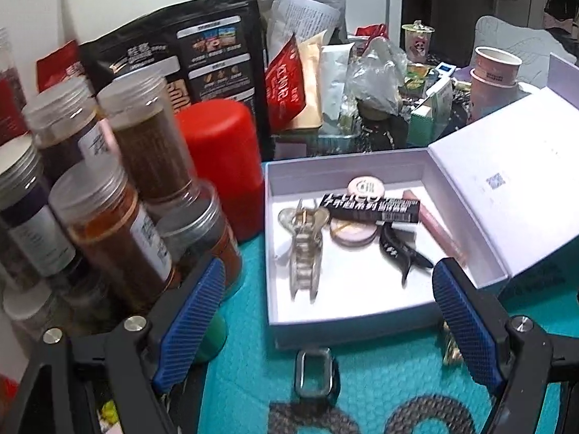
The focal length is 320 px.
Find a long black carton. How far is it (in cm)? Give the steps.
Location: (371, 209)
Endpoints: (319, 206), (419, 213)
Apparent size = sqrt((419 - 319)^2 + (213 - 206)^2) = 100 px
Physical size: about 11.7 cm
Distance = focal length * physical size / apparent size = 320 * 11.7 / 100 = 37.4 cm
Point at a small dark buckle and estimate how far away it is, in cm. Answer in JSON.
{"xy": [314, 373], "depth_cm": 23.5}
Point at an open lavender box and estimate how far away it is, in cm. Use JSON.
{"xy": [353, 327], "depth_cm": 24.8}
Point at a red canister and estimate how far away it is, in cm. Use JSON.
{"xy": [224, 165], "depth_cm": 30.9}
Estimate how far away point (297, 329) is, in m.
0.24
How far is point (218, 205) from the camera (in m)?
0.28
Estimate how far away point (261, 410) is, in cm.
21.3
